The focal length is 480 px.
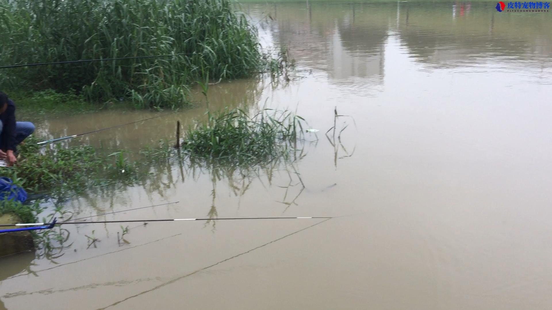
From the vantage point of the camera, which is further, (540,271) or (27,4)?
(27,4)

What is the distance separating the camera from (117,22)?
6434mm

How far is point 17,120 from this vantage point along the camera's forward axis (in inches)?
233

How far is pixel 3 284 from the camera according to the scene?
2.98 meters

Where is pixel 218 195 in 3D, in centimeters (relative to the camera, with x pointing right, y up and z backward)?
(-50, -35, -414)

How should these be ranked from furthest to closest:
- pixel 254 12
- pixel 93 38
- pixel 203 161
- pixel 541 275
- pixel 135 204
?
pixel 254 12
pixel 93 38
pixel 203 161
pixel 135 204
pixel 541 275

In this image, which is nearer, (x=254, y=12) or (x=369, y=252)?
(x=369, y=252)

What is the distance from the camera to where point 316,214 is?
3.72 meters

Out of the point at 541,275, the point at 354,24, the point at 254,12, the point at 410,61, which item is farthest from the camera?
the point at 254,12

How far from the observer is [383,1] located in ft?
66.5

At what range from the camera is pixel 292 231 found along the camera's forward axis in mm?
3504

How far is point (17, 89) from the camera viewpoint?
266 inches

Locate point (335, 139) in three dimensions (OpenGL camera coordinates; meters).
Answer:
(0.66, 0.18, -5.30)

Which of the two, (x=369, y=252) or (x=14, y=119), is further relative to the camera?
(x=14, y=119)

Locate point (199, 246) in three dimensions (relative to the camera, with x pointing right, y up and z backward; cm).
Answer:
(-53, -64, -336)

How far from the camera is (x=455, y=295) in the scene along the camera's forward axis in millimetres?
2795

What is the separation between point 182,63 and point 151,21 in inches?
28.9

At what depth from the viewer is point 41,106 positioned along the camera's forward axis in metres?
6.39

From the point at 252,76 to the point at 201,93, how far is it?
125 centimetres

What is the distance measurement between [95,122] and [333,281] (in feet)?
13.4

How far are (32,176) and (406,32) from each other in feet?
35.1

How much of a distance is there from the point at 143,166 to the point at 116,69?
239 centimetres

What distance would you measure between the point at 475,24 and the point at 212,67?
902 cm
